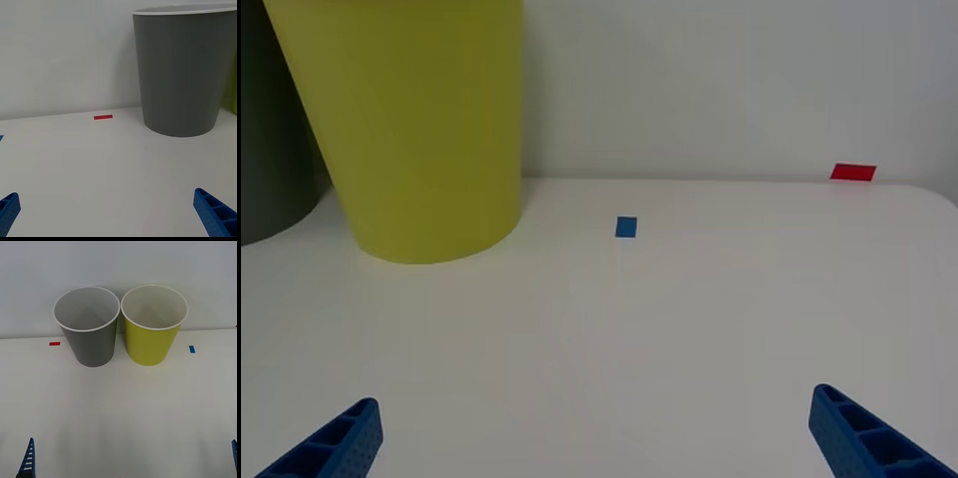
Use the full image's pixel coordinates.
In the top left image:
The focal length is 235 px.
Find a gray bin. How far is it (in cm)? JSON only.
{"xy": [180, 69], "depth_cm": 39.3}
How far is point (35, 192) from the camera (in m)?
0.367
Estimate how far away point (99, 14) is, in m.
0.509
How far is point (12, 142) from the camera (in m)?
0.518
